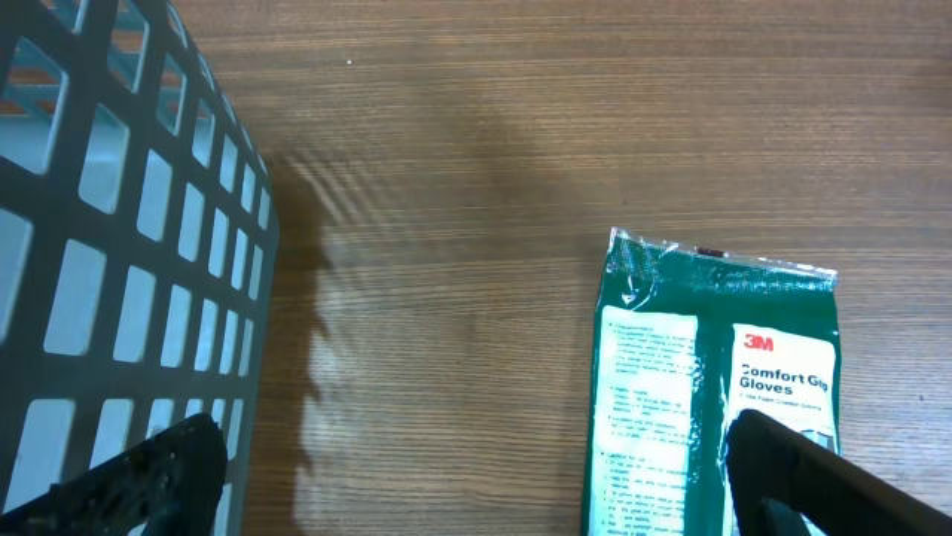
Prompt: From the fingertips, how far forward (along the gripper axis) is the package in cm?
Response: 14.5 cm

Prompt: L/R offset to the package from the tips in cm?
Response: right: 12.9 cm

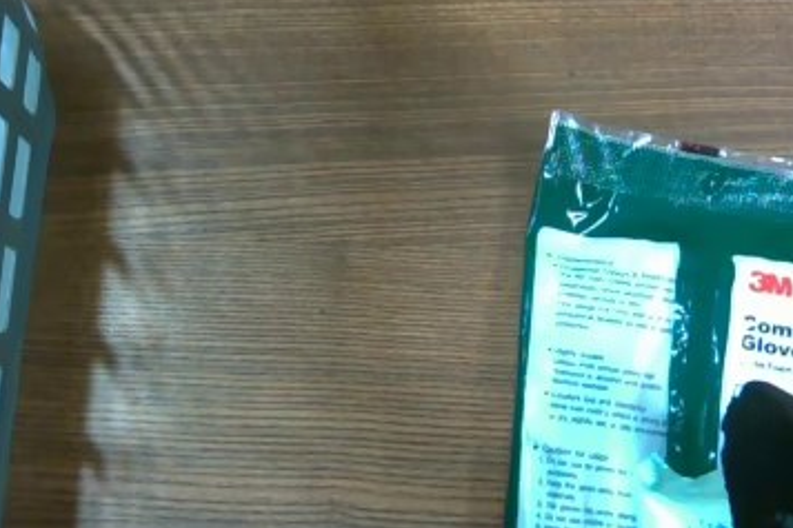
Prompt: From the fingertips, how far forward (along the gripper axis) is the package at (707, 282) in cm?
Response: 14.6 cm

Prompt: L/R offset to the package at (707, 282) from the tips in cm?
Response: right: 12.9 cm

